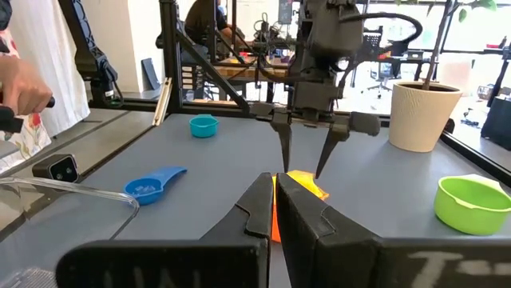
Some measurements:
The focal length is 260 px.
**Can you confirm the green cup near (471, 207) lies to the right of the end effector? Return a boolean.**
true

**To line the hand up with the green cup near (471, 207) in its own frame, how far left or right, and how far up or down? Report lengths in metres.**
0.258 to the right and 0.127 down

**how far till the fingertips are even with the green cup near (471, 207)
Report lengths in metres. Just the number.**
0.182

